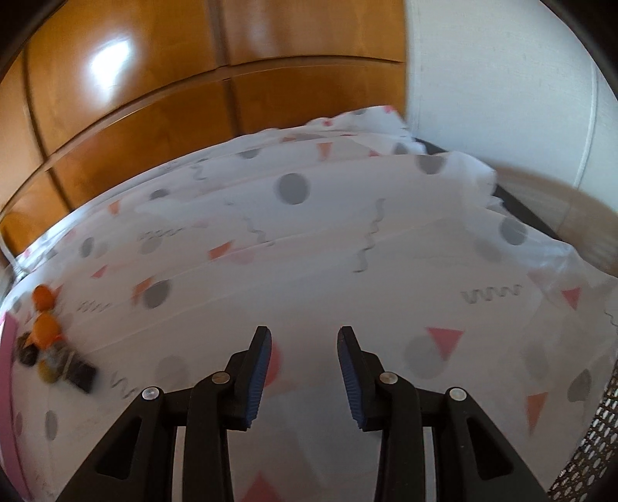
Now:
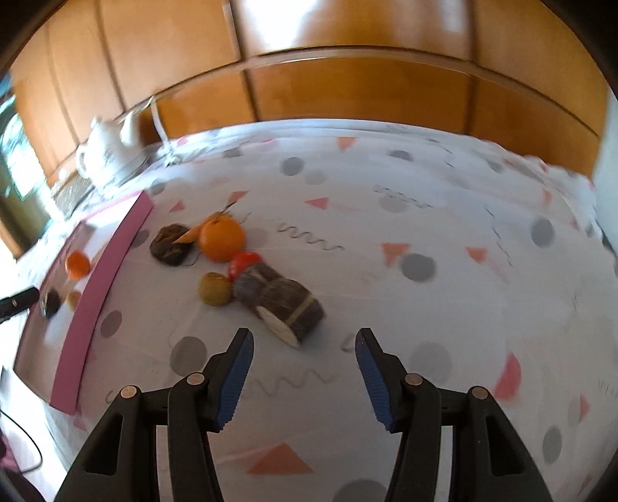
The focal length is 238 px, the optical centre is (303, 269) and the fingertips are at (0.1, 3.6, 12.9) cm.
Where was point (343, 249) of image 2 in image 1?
[110, 305]
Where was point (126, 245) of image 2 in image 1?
[9, 362]
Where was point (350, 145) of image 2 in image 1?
[118, 208]
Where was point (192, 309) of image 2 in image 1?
[45, 391]
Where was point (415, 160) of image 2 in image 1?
[171, 191]
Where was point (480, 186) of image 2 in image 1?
[234, 181]
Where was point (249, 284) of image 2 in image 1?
[56, 359]
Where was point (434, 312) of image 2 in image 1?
[167, 329]
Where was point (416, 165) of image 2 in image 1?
[170, 196]
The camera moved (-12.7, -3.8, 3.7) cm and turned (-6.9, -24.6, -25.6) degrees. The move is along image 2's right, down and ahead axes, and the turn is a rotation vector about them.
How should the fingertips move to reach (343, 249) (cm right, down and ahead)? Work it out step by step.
In image 1: (110, 305)
Lens distortion: too large to triangulate
Depth ~ 19.7 cm
Right of the camera = (x - centre x) * depth / focal length = (343 - 303) * 19.7 / 238 = 3.3 cm
Down from the camera = (y - centre y) * depth / focal length = (249 - 269) * 19.7 / 238 = -1.7 cm
From the fingertips = (right, down, depth) - fingertips = (3.3, -1.7, 19.7) - (0.1, 3.6, 12.9) = (3.2, -5.3, 6.8) cm
Is that point where the fingertips would close? no
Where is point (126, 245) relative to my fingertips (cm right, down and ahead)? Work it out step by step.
In image 1: (9, 362)
Lens distortion: too large to triangulate
Depth ~ 22.9 cm
Right of the camera ~ -21.4 cm
Down from the camera ~ -3.0 cm
From the fingertips = (right, down, depth) - fingertips = (-21.4, -3.0, 22.9) - (0.1, 3.6, 12.9) = (-21.5, -6.6, 10.0) cm
Is that point where the fingertips would close? no
